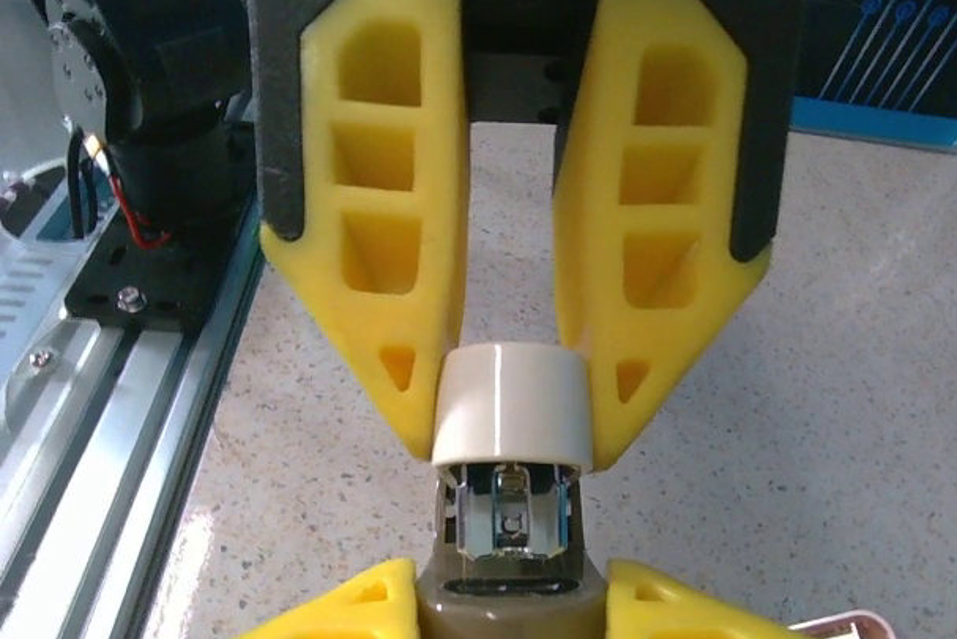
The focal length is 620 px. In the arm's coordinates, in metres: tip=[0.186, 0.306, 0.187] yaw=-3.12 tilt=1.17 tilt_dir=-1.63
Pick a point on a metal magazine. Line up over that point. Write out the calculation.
Metal magazine: pixel (508, 521)
Where the gripper would land: (516, 598)
Error right in the picture ≈ -0.004 m
Error up in the picture ≈ 0.003 m
Picture right, in the arm's axes = (cos(yaw), sin(yaw)) = (cos(-3.12), sin(-3.12)) = (-1.000, -0.022)
Picture up, in the arm's axes = (-sin(yaw), cos(yaw)) = (0.022, -1.000)
Move = error right × picture right + error up × picture up = -0.004 × (-1.000, -0.022) + 0.003 × (0.022, -1.000) = (0.004, -0.003) m
Goal = tip + move = (0.186, 0.306) + (0.004, -0.003) = (0.190, 0.303) m
Length of the move = √(0.004² + (-0.003)²) = 0.005 m
Lined up before moving (within 0.02 m)? 0.005 < 0.02, so yes
